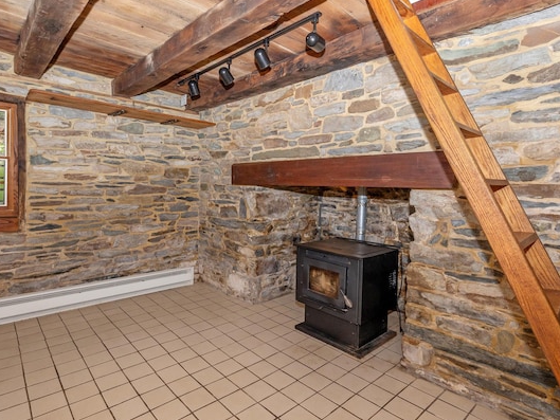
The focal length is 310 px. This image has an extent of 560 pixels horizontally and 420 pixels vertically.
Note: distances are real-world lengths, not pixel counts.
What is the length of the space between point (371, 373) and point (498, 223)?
5.75 feet

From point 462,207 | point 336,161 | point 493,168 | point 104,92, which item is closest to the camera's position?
point 493,168

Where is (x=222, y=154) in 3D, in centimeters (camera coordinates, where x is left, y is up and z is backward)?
(78, 75, -415)

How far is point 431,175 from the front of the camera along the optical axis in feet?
7.43

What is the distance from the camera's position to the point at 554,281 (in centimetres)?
171

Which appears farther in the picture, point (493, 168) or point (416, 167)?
point (416, 167)

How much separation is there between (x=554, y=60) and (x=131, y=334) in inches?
152

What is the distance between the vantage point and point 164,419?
1.99m

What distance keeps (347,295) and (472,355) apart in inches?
38.0

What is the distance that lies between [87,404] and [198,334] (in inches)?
43.7

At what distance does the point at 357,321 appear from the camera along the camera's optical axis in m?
2.80

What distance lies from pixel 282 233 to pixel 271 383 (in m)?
2.03

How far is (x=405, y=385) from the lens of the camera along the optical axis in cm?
245

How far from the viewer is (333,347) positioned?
298 centimetres

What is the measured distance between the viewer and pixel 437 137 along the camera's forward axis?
1516 mm

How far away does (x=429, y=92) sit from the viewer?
151 centimetres

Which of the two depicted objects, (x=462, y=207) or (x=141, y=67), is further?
(x=141, y=67)

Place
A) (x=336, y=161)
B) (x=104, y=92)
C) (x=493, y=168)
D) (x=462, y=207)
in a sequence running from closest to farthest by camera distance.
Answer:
1. (x=493, y=168)
2. (x=462, y=207)
3. (x=336, y=161)
4. (x=104, y=92)

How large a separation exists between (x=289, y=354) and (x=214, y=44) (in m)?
2.61

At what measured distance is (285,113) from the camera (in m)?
3.29

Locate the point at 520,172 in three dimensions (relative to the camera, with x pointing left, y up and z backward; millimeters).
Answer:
(-1493, 236, -2007)

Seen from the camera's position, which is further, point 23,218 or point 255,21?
point 23,218

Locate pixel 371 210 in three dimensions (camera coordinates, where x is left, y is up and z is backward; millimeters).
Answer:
(-1179, 8, -4131)
